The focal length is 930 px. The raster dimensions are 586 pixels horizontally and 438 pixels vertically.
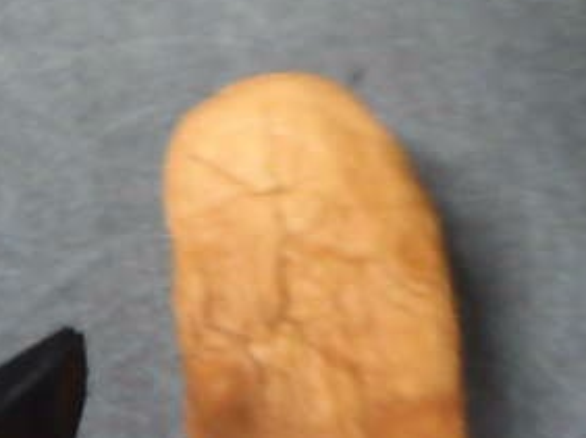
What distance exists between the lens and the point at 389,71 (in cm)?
22.1

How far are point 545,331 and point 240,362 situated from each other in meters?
0.077

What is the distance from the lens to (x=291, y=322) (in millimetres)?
162

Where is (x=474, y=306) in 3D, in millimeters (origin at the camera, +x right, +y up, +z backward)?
(40, -19, -205)

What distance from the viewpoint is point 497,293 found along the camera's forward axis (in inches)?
8.11

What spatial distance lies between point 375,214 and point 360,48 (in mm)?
67

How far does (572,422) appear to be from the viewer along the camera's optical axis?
7.82 inches

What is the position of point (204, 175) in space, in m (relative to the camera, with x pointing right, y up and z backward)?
(-0.016, 0.008, -0.175)

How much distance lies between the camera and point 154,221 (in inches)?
8.32

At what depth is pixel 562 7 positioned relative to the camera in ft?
0.741

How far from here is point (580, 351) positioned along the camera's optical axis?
0.202m

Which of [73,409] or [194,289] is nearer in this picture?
[73,409]

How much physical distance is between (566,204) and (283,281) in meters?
0.081

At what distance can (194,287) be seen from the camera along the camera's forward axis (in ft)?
0.555

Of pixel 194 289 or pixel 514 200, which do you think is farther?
pixel 514 200

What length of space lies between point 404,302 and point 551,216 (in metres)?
0.064

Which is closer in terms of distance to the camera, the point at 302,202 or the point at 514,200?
the point at 302,202

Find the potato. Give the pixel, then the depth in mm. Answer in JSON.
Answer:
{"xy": [318, 322], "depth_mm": 161}
